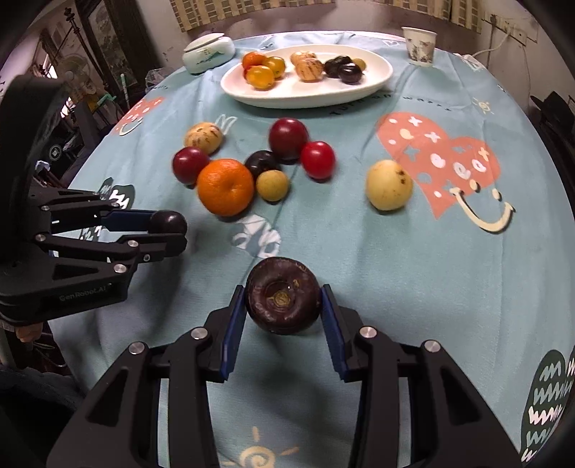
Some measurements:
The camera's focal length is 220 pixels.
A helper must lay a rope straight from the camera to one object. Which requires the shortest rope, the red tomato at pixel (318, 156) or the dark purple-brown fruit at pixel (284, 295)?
the dark purple-brown fruit

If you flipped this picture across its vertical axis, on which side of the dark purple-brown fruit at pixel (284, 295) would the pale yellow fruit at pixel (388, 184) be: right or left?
left

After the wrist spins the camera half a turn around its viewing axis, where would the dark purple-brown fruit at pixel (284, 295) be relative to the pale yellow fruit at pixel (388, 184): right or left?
right

